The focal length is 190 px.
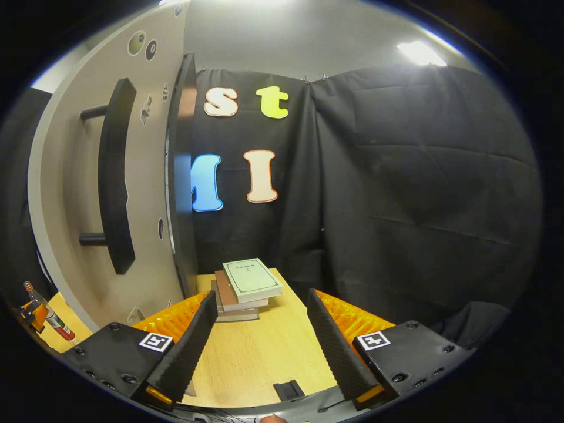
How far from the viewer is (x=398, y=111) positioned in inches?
22.64

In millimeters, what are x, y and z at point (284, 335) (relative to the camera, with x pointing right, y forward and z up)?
(19, 445, -417)

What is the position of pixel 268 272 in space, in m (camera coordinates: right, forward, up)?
(-0.043, 0.630, -0.245)

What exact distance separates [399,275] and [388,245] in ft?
0.507

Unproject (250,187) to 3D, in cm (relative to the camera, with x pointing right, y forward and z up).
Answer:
(-14.2, 83.5, 12.7)

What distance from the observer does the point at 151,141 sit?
215 mm

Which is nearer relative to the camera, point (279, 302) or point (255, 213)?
point (279, 302)

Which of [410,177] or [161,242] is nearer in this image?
[161,242]

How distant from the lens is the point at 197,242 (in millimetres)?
732

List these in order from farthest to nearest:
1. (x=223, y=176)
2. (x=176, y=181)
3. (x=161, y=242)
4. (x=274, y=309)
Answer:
(x=223, y=176)
(x=274, y=309)
(x=176, y=181)
(x=161, y=242)

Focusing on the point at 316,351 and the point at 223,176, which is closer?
the point at 316,351

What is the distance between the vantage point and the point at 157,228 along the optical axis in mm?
255

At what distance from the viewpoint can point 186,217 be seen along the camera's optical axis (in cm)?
47.7

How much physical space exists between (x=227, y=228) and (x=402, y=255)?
767 millimetres

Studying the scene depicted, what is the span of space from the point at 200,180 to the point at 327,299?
72.4cm

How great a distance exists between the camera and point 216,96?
2.386 ft

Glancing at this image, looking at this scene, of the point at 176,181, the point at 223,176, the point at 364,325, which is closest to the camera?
the point at 364,325

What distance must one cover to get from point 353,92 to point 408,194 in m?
0.629

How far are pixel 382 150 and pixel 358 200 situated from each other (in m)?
0.273

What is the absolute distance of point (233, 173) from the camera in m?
0.793

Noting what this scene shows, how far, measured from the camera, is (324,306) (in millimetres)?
114

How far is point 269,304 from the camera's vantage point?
59.6cm

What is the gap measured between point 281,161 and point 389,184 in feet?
1.708
